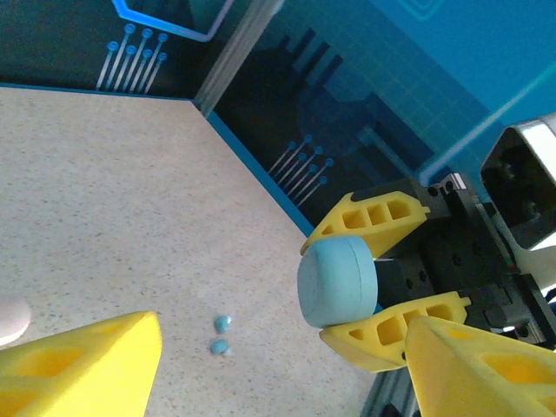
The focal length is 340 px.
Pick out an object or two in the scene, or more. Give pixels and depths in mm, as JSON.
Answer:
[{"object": "teal case", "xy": [338, 280], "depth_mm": 146}]

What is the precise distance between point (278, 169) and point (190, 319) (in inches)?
18.35

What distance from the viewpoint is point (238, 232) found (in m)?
0.607

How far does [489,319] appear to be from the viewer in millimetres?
146

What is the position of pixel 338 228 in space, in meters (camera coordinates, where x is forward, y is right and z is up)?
(0.173, 0.031, -0.011)

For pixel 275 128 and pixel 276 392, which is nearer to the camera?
pixel 276 392

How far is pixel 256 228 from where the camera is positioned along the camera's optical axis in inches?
25.57

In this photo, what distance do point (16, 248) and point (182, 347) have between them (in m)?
0.212

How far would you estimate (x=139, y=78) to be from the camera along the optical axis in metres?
0.694

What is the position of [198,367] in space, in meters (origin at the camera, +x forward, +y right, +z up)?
(0.400, -0.094, -0.189)

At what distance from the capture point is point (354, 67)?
2.230 feet

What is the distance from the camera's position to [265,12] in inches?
28.87

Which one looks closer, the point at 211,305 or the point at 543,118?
the point at 543,118

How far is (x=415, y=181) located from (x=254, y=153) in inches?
27.15

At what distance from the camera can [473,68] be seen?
580 millimetres

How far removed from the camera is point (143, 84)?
0.715 metres

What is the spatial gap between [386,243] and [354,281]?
0.051m

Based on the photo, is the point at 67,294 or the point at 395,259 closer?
the point at 395,259
